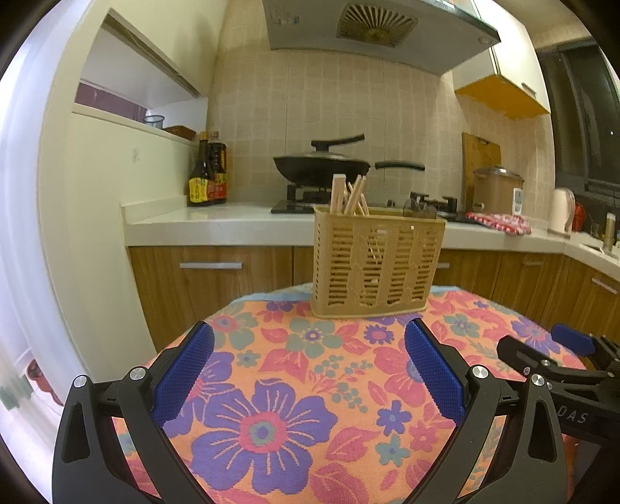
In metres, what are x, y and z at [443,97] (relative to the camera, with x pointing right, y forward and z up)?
(0.702, 0.900, 0.843)

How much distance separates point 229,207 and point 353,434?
0.678m

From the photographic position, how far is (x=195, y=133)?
83.2 centimetres

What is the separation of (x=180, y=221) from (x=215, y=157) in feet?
1.630

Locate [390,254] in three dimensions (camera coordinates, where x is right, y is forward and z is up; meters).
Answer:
(0.106, 0.300, 0.004)

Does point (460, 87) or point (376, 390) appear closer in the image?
point (376, 390)

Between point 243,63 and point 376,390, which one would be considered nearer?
point 376,390

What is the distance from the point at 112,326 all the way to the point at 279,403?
0.442 meters

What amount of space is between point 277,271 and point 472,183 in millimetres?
1138

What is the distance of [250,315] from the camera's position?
1.047 ft

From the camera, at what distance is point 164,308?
502mm

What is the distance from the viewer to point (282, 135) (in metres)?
0.937

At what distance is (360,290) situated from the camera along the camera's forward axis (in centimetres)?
31.5

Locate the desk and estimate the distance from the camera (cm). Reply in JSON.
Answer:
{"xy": [295, 391], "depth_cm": 19.8}

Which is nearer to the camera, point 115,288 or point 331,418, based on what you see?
point 331,418

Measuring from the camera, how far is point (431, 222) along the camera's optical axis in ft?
0.958

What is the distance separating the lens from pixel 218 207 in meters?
0.711

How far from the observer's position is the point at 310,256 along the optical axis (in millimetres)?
482
